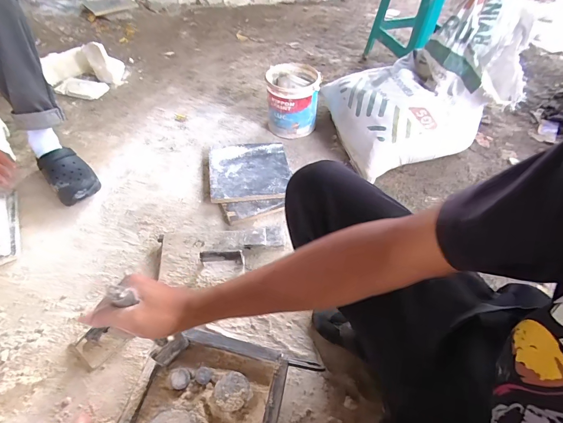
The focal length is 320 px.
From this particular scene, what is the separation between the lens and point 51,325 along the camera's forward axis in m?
0.694

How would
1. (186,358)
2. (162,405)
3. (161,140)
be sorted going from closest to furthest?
(162,405) → (186,358) → (161,140)

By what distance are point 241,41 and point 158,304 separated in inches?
61.05

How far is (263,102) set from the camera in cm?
124.2

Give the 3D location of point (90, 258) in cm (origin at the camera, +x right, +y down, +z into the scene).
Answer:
(-47.8, 11.8, 79.5)

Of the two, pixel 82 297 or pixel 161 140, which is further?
pixel 161 140

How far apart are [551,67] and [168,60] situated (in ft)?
6.282

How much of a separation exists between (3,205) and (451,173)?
130.5 cm

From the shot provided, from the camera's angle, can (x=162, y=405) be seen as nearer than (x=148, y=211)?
Yes

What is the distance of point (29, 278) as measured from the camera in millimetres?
751

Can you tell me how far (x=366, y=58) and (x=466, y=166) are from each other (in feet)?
2.589

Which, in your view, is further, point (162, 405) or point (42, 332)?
point (42, 332)

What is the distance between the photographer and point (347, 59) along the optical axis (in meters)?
1.541

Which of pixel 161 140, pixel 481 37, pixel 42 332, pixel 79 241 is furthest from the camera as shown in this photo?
pixel 161 140

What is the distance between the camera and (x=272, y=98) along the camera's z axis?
40.37 inches

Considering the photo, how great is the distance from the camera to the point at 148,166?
997mm

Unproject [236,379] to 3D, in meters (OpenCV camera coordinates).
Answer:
(-0.077, 0.283, 0.536)

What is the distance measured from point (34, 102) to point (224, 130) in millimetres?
539

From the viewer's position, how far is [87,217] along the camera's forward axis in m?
0.857

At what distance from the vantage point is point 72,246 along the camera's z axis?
806 millimetres

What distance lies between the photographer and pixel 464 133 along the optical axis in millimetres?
1047

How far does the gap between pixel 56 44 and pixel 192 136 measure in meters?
0.983

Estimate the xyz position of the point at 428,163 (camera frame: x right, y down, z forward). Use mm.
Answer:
(487, -158, 1054)
